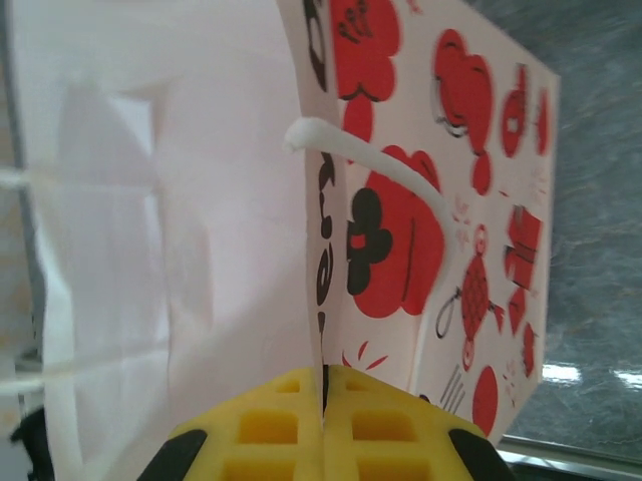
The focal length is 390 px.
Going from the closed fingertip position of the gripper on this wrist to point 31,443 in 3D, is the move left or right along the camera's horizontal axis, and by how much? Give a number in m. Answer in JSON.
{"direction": "left", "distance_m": 0.326}

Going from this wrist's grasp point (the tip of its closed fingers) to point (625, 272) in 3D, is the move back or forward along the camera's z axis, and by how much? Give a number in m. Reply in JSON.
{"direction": "forward", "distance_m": 0.192}

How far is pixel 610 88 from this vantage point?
0.281 metres

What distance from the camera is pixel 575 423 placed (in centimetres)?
30.9

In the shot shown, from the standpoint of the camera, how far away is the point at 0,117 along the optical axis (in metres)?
0.681

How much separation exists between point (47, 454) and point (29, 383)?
341 mm

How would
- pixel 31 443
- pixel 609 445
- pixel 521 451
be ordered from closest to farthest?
pixel 609 445, pixel 521 451, pixel 31 443

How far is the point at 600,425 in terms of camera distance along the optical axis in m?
0.302

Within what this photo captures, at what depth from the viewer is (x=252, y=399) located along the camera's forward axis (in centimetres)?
7.3

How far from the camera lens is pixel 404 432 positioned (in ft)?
0.226

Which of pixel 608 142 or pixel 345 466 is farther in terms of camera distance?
pixel 608 142

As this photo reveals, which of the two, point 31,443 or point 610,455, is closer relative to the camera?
point 610,455

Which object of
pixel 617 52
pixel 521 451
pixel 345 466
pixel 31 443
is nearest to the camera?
pixel 345 466

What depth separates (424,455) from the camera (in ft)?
0.188

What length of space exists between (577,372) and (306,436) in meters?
0.325

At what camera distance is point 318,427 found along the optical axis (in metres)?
0.064

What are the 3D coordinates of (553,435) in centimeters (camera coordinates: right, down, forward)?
(18.6, 16.2, 31.7)

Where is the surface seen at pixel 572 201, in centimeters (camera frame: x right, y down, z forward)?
(18.9, -2.7, 29.8)

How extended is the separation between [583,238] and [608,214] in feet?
0.078

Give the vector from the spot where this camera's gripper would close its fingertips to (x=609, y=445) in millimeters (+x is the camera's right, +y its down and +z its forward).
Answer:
(219, 126, 207)

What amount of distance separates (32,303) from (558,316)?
0.841m

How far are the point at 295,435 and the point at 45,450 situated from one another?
1.704 feet

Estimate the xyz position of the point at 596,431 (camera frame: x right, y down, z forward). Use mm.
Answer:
(212, 152, 303)

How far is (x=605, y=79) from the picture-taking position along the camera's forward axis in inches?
11.09

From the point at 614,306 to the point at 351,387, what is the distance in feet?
0.983

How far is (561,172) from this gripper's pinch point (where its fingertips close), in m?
0.287

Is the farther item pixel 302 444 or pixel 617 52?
pixel 617 52
